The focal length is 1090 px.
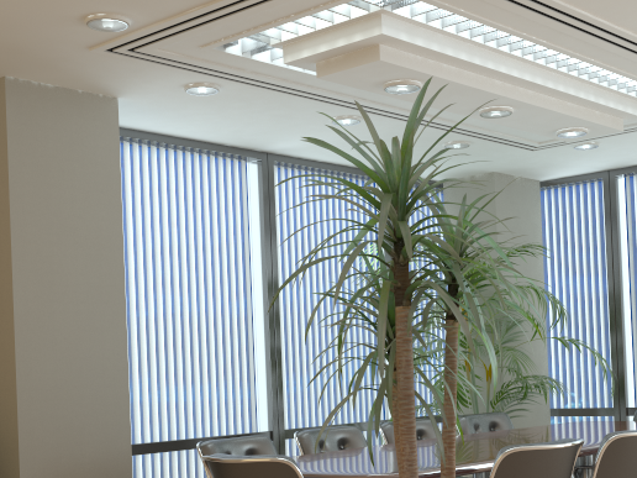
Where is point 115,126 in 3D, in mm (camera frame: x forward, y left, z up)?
(7136, 1286, 703)

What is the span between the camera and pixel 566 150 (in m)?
9.31

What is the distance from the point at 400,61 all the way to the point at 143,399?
3.37 m

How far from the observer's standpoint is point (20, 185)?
6.58 m

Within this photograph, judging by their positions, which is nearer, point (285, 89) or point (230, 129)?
point (285, 89)

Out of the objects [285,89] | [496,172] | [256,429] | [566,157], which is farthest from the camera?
[496,172]

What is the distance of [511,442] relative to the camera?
655cm

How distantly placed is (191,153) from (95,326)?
2209 mm

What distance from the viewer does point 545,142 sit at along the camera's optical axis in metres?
8.93

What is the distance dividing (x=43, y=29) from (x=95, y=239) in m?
1.55

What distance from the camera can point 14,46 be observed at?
605cm

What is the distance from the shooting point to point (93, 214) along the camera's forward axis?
6.93 m

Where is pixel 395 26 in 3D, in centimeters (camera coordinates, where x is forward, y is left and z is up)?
(575, -40, 109)

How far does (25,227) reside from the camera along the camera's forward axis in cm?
657

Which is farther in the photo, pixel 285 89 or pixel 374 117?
pixel 374 117

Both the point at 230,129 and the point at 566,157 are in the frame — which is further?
the point at 566,157

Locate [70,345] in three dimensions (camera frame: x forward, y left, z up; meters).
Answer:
(6.69, 1.50, -0.65)

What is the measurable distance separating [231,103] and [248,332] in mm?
2142

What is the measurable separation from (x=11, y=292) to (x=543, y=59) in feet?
11.4

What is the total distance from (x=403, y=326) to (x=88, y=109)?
4.38 meters

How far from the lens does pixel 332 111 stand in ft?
25.3

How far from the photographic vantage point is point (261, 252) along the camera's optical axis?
8909 mm

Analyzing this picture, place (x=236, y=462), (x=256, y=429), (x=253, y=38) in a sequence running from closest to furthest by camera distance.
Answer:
(x=236, y=462) → (x=253, y=38) → (x=256, y=429)
